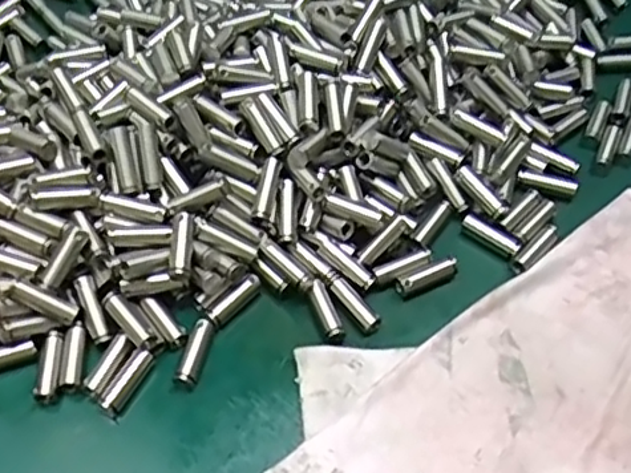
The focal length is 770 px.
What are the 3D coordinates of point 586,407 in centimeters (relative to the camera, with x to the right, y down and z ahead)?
(9.3, 5.9, 26.6)

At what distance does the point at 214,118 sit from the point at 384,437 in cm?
13.7

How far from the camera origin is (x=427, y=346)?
0.906ft

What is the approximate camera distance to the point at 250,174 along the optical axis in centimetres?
29.6

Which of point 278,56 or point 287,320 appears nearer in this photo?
point 287,320

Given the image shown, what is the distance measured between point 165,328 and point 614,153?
202 mm

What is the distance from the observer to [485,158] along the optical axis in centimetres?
32.2

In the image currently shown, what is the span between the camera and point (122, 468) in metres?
0.25

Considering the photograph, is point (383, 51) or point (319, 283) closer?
point (319, 283)

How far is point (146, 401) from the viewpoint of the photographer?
264 millimetres

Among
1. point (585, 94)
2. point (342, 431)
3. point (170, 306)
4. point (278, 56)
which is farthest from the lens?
point (585, 94)

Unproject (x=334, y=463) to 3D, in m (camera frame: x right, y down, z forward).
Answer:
(0.006, 0.073, 0.249)

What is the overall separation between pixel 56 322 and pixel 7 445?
1.72 inches

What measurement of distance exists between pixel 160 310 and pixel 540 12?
24.0 centimetres

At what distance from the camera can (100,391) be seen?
259 mm

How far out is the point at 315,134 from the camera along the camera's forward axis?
0.30m

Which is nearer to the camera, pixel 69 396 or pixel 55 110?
pixel 69 396

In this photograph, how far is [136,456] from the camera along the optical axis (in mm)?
251

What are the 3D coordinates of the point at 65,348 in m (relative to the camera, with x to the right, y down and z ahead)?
(-0.088, 0.039, 0.268)

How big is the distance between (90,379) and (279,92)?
132 mm

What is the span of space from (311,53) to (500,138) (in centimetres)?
8.5

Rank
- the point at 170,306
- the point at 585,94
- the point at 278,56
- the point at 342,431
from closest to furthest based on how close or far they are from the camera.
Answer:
the point at 342,431 < the point at 170,306 < the point at 278,56 < the point at 585,94

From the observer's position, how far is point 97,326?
0.27 meters
